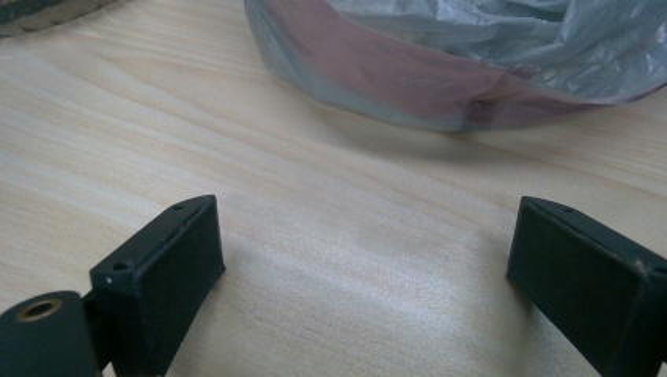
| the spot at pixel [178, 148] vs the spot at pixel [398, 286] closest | spot at pixel [398, 286] |
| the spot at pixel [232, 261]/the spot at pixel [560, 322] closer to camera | spot at pixel [560, 322] |
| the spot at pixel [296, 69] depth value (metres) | 0.12 |
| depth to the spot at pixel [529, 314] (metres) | 0.09 |
